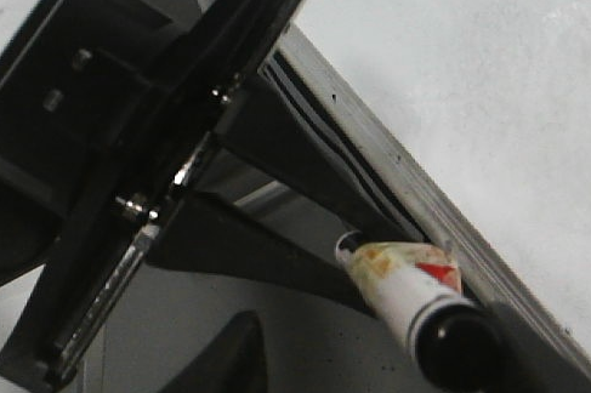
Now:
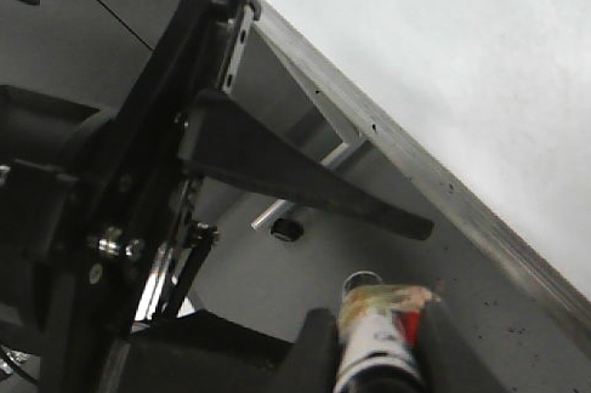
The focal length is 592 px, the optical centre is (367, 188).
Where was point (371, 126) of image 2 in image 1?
[331, 95]
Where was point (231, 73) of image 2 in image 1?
moved
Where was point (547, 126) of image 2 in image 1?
[503, 100]
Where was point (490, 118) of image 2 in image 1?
[451, 91]
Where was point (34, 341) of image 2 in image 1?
moved
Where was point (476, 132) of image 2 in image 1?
[434, 105]
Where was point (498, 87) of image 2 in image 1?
[463, 62]
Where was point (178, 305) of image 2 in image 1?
moved
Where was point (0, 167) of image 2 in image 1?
moved
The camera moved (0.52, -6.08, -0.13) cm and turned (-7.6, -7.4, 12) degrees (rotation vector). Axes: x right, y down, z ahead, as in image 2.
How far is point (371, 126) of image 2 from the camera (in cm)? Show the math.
In image 1: (331, 95)
Lens distortion: small
With the camera's turn undone = (331, 95) rotated by (7.6, 7.4, -12) degrees = (380, 15)
Disparity in y = 15 - 126 = -111 px
Pixels from centre = 15 - 188 = -173 px
Depth = (focal length * move down - pixels from centre * move ahead) / disparity = (592 * (-6.08) - (-173) * (-0.13)) / (-111) = (-3599.36 - 22.49) / (-111) = -3621.85 / (-111) = 32.6 cm
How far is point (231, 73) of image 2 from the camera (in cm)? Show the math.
In image 1: it moved, so can't triangulate
Depth by eye ≈ 19.3 cm
